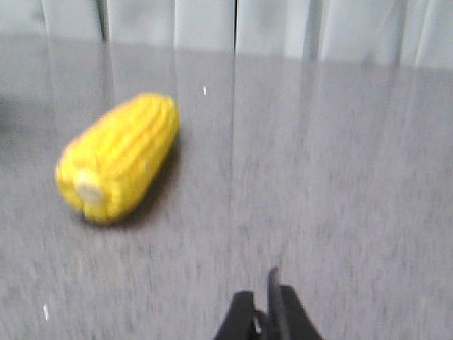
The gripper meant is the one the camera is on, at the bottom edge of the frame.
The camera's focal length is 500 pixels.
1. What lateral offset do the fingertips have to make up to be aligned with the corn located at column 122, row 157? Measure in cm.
8.4cm left
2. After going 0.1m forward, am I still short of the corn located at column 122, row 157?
yes
